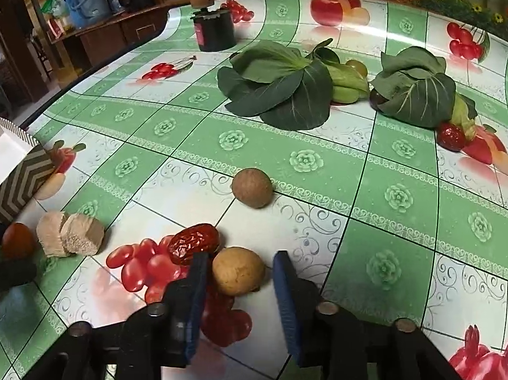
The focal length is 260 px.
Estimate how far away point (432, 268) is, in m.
0.110
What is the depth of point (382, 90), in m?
0.185
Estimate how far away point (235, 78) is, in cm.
23.6
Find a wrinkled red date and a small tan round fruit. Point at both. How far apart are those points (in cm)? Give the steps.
Wrinkled red date: at (194, 238), depth ≈ 12.9 cm
Small tan round fruit: at (238, 270), depth ≈ 10.9 cm
Gap in the image plane ≈ 2.5 cm
Depth gap = 12.9 − 10.9 = 2.0 cm
Total distance = √(gap in the image plane² + depth gap²) = √(2.5² + 2.0²) = 3.2 cm
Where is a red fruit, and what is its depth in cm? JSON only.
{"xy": [451, 137], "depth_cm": 15.3}
